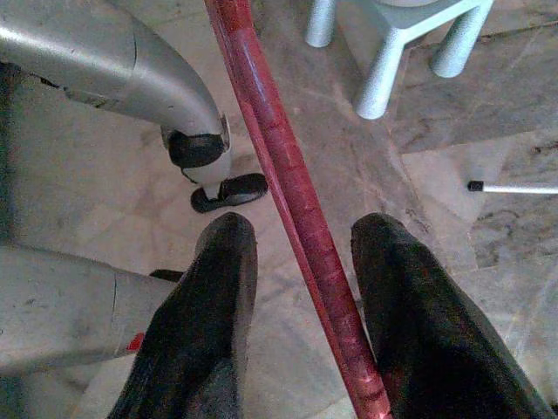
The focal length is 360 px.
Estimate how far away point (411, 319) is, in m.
0.062
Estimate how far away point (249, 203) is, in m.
0.859
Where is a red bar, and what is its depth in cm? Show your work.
Pixel: (274, 140)
Opposite edges: (280, 215), (318, 201)
Size in the image = √((318 − 280)² + (215 − 201)²) = 40 px
Real size ≈ 1.2 cm
Distance = focal length × real size ÷ size in the image = 360 × 1.2 ÷ 40 = 10.8 cm
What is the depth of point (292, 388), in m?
0.746
